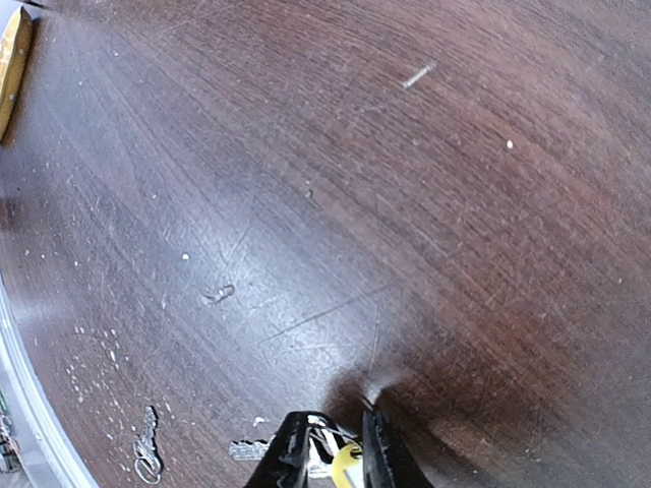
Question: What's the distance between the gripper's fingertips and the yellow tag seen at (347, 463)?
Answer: roughly 0.013 m

